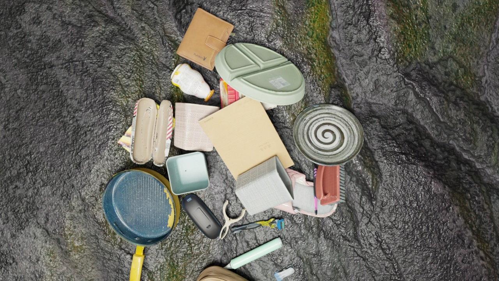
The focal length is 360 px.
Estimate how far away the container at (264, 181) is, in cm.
84.8
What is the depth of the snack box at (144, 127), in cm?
91.5
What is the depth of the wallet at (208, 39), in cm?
92.1
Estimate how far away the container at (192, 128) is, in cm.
88.3
